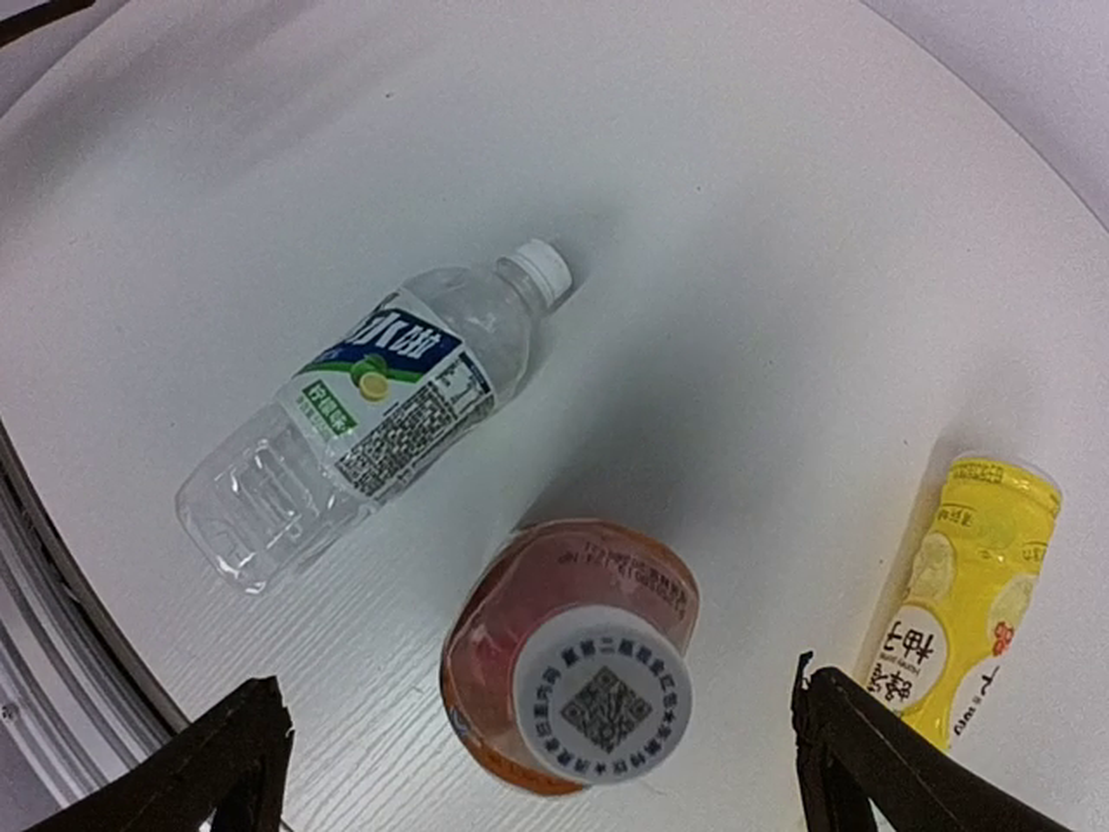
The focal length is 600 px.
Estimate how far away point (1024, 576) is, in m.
0.205
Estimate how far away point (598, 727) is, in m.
0.099
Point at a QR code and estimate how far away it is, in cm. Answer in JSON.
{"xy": [617, 711], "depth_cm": 10.0}
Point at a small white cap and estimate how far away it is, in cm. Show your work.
Position in the image: (538, 255)
Edges: (523, 245), (564, 294)
Size in the image = √((564 - 523)² + (294 - 245)²) = 64 px
Physical size ≈ 2.9 cm
Distance from the camera = focal length · physical size / size in the image = 600 · 2.9 / 64 = 27.2 cm
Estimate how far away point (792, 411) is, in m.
0.289
